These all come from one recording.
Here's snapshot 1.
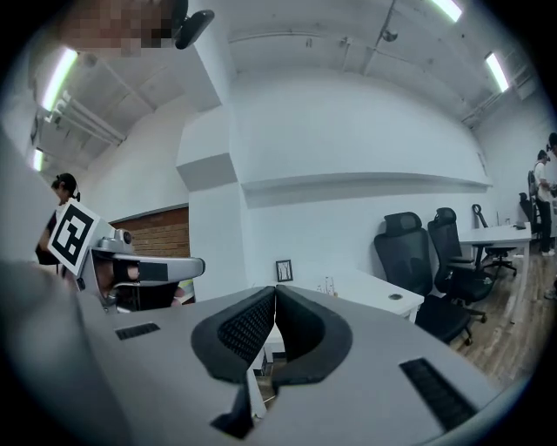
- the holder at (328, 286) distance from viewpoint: 51.9 centimeters
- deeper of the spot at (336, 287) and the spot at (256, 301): the spot at (336, 287)
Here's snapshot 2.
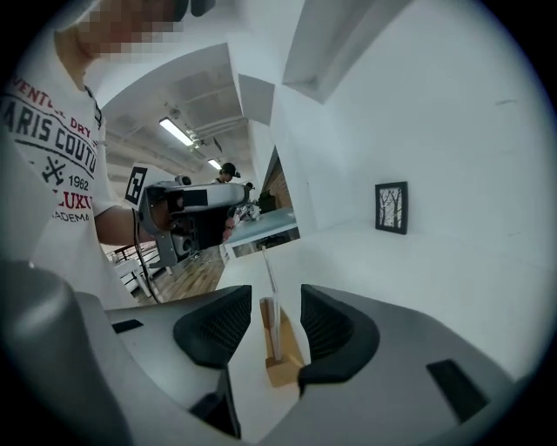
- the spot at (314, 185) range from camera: 52.7 centimeters
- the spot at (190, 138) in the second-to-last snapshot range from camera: 77.0 centimeters
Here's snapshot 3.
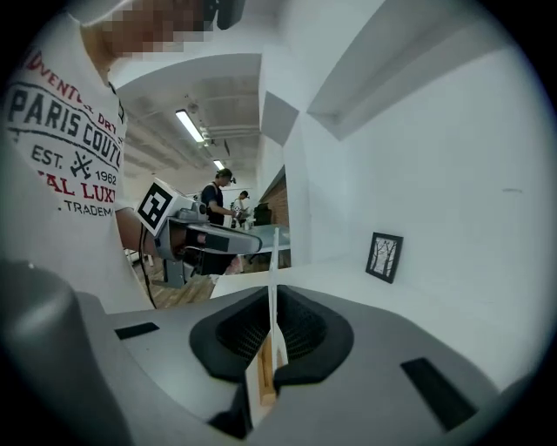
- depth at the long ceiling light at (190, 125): 182.1 centimeters
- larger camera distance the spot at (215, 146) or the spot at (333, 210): the spot at (215, 146)
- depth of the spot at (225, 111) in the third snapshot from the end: 78.4 centimeters
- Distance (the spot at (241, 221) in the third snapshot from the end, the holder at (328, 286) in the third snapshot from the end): 61.1 centimeters
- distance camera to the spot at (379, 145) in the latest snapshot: 35.0 centimeters
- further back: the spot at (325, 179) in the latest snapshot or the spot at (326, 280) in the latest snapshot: the spot at (325, 179) in the latest snapshot
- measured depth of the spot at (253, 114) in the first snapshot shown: 96.9 centimeters
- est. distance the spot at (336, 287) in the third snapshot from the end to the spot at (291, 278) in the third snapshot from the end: 33.1 centimeters
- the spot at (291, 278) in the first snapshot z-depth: 90.0 centimeters
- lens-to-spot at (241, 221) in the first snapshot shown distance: 82.4 centimeters
